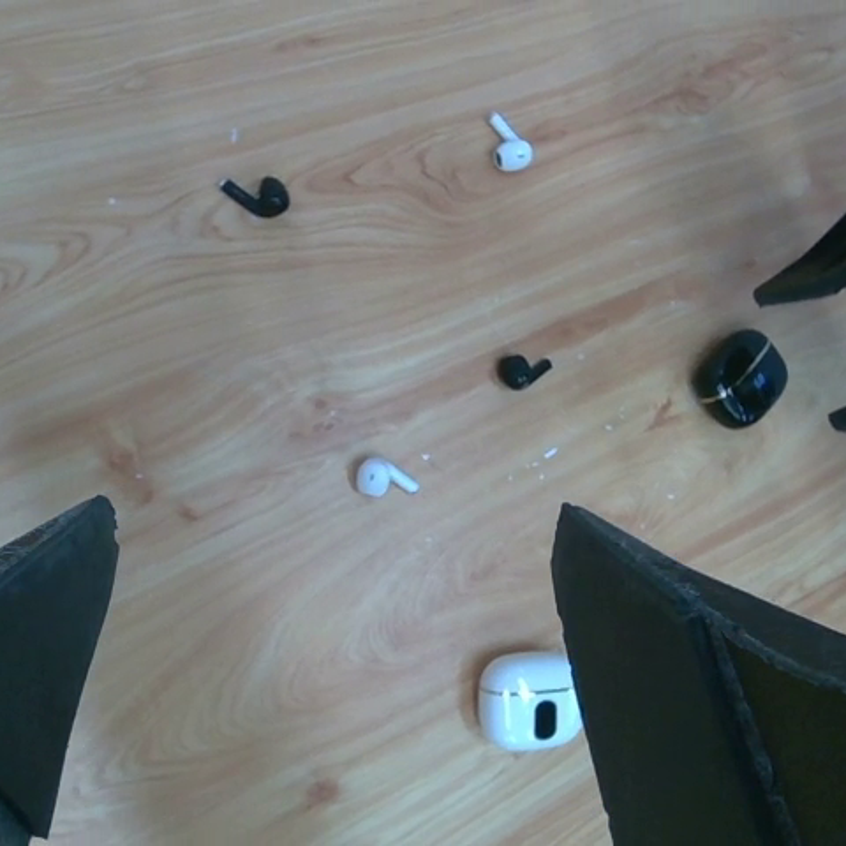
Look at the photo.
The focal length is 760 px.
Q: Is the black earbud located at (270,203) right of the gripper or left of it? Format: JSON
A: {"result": "left"}
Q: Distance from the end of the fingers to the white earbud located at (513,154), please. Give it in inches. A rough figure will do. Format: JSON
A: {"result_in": 12}
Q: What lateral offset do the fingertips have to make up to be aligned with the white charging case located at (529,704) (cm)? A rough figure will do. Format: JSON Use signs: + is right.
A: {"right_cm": 9}
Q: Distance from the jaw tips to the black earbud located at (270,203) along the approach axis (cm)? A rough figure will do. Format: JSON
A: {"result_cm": 22}
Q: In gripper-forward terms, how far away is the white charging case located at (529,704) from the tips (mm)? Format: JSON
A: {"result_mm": 43}
